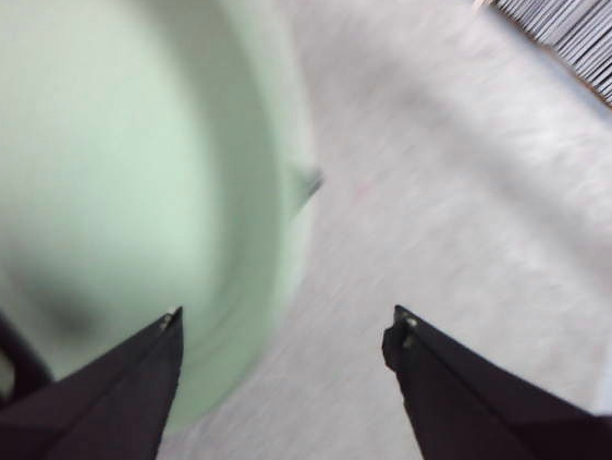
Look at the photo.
Q1. Does the green plate at (121, 153) appear on the right-hand side relative to the gripper?
A1. no

Q2. Advance the TCP 3 cm along its approach direction: would it remain short of the green plate at (121, 153)?
A2. yes

Q3. Looking through the gripper camera, what's the vertical distance between the gripper's aim line and the green plate at (121, 153) in centimeters?
A3. up: 2.9 cm

